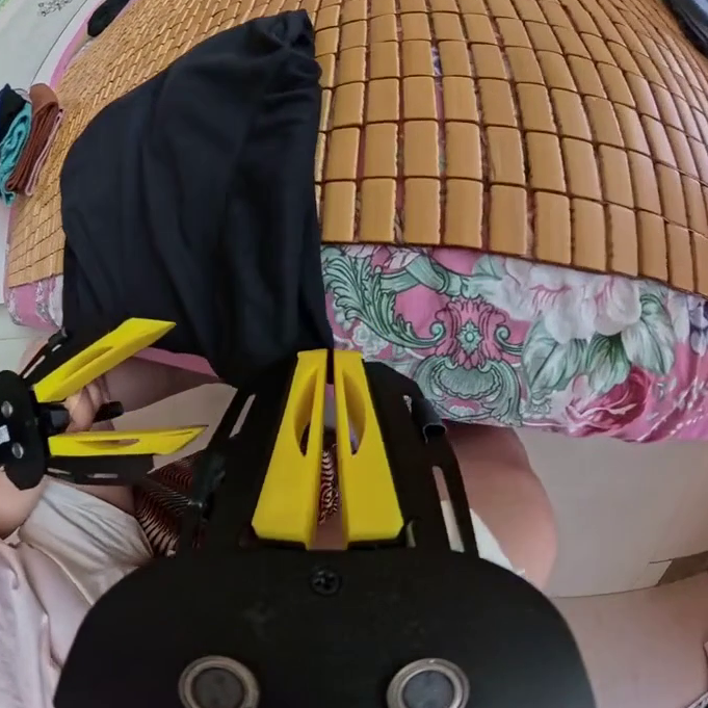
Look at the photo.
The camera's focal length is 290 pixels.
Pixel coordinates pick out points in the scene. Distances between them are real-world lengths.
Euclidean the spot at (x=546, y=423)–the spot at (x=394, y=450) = 15 centimetres.
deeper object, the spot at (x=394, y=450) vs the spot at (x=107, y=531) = The spot at (x=107, y=531).
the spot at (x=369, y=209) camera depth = 16 centimetres.
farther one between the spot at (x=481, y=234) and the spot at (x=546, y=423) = The spot at (x=546, y=423).
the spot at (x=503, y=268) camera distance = 15 centimetres.
